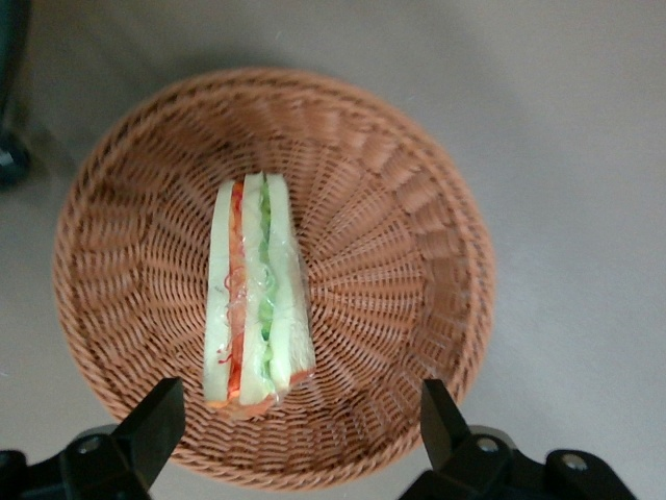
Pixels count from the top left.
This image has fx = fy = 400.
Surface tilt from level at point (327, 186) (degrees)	4
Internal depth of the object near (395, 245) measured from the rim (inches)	1.7
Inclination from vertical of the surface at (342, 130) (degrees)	36
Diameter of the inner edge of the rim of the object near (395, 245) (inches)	10.8
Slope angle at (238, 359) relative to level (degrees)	41
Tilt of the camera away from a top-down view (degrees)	13
